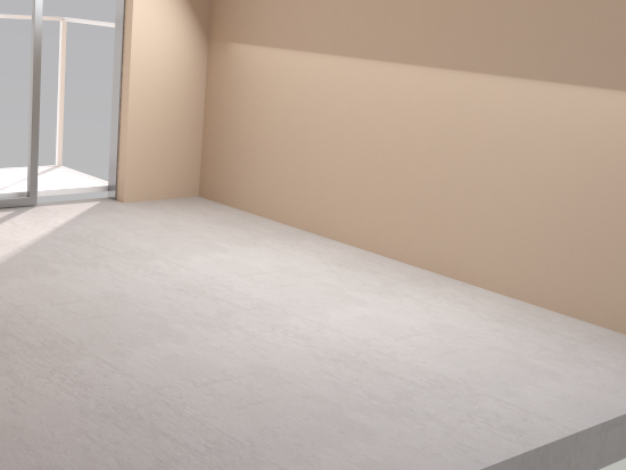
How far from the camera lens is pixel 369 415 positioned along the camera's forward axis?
3.31m

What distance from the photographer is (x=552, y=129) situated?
459 cm

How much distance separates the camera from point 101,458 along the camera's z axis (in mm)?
2838

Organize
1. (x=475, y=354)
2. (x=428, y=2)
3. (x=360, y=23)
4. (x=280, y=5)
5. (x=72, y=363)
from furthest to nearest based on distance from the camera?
(x=280, y=5) → (x=360, y=23) → (x=428, y=2) → (x=475, y=354) → (x=72, y=363)

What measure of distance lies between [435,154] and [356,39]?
81 centimetres

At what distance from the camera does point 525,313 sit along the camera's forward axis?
4617 mm

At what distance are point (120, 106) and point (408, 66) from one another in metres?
1.92

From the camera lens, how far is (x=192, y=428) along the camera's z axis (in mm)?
3089

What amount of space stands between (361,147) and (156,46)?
153cm

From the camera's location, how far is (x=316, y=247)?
549cm

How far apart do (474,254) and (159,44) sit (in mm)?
2411

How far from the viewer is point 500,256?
4876 millimetres

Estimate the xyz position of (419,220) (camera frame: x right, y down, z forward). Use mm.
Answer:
(543, -77, 5221)

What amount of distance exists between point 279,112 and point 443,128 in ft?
4.04

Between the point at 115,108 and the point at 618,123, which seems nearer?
the point at 618,123

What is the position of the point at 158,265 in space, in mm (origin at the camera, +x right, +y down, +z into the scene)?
(-746, 149, 4855)

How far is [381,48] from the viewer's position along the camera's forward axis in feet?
17.4

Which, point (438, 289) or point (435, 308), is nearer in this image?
point (435, 308)

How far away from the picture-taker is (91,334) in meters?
3.83

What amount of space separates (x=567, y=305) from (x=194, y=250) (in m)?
1.85

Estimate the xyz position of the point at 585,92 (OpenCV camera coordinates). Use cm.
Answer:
(118, -62, 446)

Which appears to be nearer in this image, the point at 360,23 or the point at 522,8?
the point at 522,8

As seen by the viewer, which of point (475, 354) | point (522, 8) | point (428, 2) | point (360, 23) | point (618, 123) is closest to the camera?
point (475, 354)
